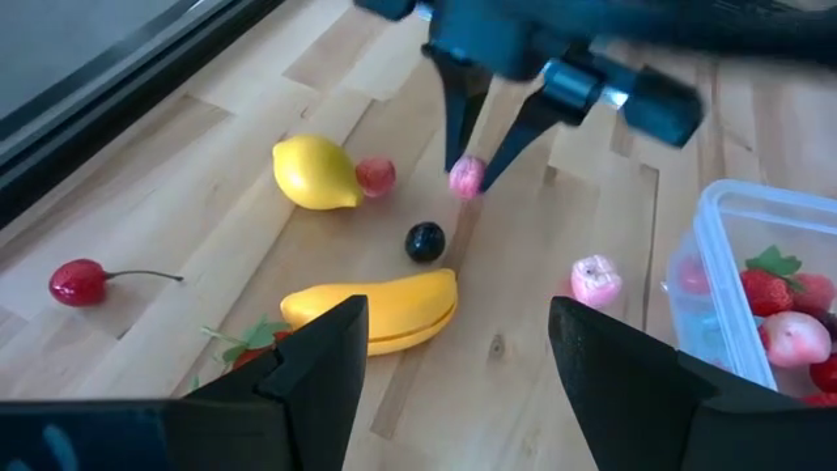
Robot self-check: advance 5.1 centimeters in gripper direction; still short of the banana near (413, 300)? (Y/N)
Y.
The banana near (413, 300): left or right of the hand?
Left.
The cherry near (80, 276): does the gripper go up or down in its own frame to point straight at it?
Down.
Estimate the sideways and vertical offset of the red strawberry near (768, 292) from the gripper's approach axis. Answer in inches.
Right: 7.8 inches, down: 2.4 inches.
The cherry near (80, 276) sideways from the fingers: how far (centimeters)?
Left: 17.8 centimeters.
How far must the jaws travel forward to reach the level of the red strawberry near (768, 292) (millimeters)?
~131 millimeters.
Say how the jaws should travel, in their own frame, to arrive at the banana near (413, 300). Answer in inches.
Left: 0.6 inches, down: 1.8 inches, forward: 3.7 inches.
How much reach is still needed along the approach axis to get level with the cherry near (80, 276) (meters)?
~0.089 meters.
